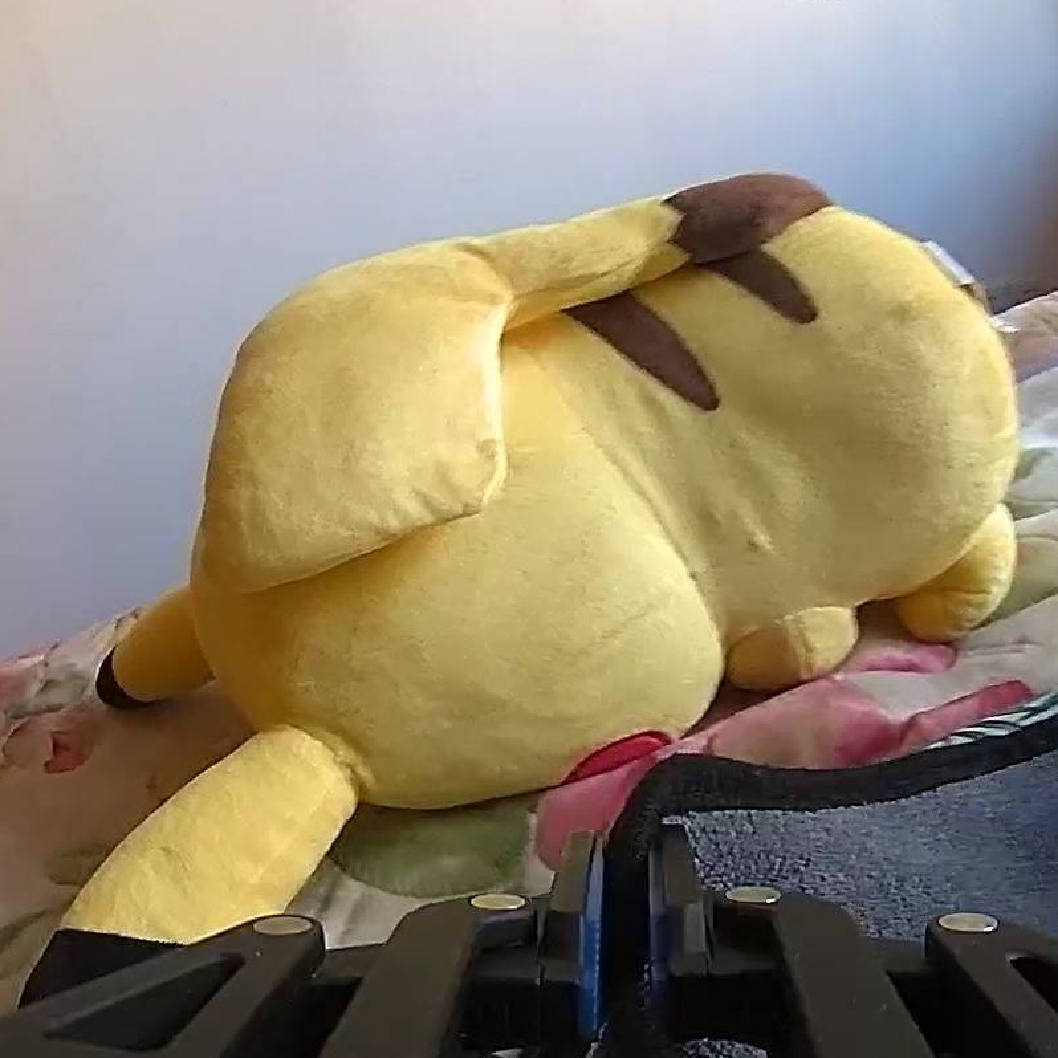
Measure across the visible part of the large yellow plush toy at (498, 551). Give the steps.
True size: about 22.3 cm
Endpoints: (379, 255), (585, 765)
Apparent size = sqrt((585 - 379)^2 + (765 - 255)^2) = 550 px
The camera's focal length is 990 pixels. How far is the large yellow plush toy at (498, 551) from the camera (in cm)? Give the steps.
Distance from the camera = focal length * true size / apparent size = 990 * 22.3 / 550 = 40.1 cm
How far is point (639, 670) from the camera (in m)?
0.391
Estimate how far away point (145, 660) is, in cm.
50.3
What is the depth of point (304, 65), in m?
1.127
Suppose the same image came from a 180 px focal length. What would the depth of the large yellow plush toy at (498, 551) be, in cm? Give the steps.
Distance from the camera = focal length * true size / apparent size = 180 * 22.3 / 550 = 7.3 cm
